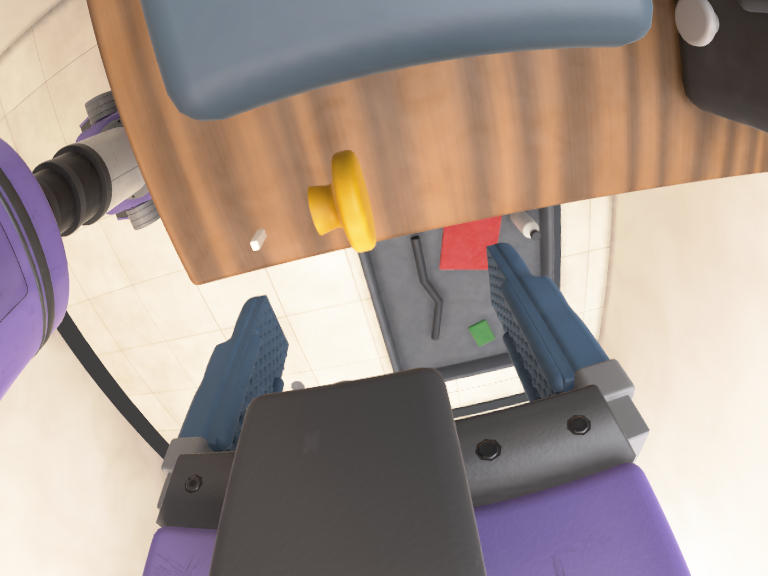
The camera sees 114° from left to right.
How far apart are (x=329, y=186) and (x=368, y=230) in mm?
31

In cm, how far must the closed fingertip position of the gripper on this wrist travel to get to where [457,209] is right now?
18.0

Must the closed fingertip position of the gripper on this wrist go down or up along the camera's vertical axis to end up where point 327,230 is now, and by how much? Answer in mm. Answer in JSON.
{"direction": "up", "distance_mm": 33}

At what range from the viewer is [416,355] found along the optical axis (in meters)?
1.563

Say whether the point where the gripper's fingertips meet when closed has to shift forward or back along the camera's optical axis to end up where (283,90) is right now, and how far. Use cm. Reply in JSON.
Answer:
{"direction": "back", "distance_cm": 9.2}

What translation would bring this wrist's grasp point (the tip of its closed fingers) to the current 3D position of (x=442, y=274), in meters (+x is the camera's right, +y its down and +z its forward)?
(0.209, -0.052, 1.203)

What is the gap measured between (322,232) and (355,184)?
0.035 meters

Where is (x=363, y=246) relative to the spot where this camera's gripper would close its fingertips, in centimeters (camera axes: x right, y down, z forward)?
(-0.8, -2.4, 2.3)

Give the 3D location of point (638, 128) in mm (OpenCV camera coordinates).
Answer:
(226, -142, 271)

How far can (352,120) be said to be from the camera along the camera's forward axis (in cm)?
27.0

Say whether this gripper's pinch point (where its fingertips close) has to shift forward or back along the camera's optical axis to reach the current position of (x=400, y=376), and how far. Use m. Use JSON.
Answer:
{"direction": "back", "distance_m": 0.104}

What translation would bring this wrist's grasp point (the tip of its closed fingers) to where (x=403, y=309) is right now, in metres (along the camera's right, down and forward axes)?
(0.074, 0.076, 1.278)

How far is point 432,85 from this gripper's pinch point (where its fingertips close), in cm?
18.7

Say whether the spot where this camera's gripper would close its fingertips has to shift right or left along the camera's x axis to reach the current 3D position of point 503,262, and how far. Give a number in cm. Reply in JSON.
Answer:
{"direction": "right", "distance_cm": 4.4}

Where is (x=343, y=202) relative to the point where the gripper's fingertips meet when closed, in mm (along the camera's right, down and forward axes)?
(-16, -41, 6)

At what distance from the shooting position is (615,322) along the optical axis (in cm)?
140.1

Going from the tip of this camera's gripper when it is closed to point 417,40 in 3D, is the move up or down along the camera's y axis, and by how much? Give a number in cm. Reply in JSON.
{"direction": "up", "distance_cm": 4.9}

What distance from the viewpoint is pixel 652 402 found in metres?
1.152

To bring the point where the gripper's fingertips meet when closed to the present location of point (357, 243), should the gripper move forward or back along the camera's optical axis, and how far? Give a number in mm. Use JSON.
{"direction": "forward", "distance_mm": 20}

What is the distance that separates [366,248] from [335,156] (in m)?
0.046
